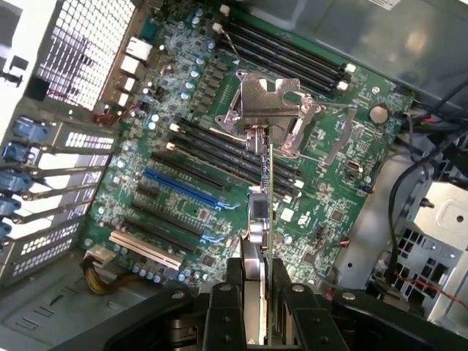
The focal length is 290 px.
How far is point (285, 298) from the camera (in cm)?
10.1
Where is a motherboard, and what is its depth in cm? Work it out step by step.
Position in the image: (170, 211)
Edges: (123, 113), (357, 216)
Apparent span = √((357 − 123)² + (216 − 113)²) = 256 px
Real span ≈ 28.9 cm
Depth = focal length × real span / apparent span = 290 × 28.9 / 256 = 32.7 cm
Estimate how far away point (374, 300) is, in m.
0.10
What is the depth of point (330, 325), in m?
0.08
